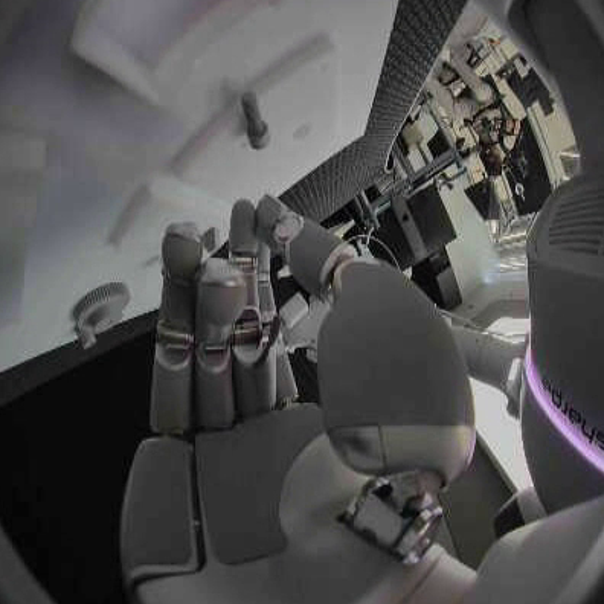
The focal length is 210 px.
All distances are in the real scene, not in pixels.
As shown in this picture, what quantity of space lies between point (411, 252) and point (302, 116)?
1.098 meters

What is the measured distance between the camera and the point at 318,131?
158 millimetres

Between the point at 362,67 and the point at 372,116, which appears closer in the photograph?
the point at 362,67

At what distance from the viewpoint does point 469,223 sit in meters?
2.594

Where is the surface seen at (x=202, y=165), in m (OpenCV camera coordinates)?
(-0.065, -0.070, 0.112)

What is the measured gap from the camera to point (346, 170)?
320 millimetres

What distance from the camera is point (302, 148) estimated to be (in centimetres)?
17.1

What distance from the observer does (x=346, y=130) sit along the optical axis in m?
0.184

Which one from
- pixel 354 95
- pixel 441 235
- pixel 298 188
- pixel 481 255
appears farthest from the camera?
pixel 481 255

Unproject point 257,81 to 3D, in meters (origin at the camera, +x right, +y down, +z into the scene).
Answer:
(-0.023, -0.091, 0.080)

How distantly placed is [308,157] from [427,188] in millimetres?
1187

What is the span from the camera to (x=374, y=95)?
14.5cm

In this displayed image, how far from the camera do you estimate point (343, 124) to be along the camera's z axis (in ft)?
0.554

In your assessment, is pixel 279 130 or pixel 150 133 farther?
pixel 279 130

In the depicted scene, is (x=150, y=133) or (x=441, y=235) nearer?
(x=150, y=133)

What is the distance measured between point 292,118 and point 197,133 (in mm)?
68

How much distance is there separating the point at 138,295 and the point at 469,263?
400.8 centimetres

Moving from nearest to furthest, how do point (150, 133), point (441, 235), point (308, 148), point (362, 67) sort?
point (150, 133)
point (362, 67)
point (308, 148)
point (441, 235)

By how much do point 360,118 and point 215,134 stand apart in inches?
6.07

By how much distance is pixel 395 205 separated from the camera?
1023mm

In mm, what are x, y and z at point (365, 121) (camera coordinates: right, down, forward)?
(70, -157, 182)

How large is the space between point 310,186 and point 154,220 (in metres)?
0.233

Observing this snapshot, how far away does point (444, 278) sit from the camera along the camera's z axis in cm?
298.1
